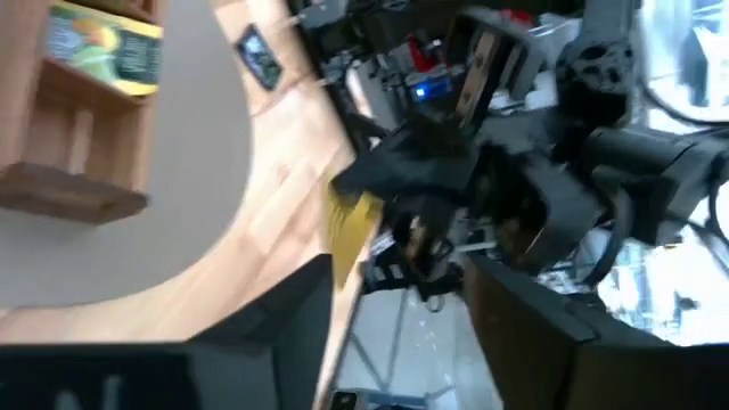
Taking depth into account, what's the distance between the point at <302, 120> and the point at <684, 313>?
4470 millimetres
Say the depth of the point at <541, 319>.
67 millimetres
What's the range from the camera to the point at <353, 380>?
2076 millimetres
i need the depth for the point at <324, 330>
94 millimetres
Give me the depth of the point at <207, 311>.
343 millimetres
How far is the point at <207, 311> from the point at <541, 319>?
339 millimetres
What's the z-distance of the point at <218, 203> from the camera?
379 millimetres
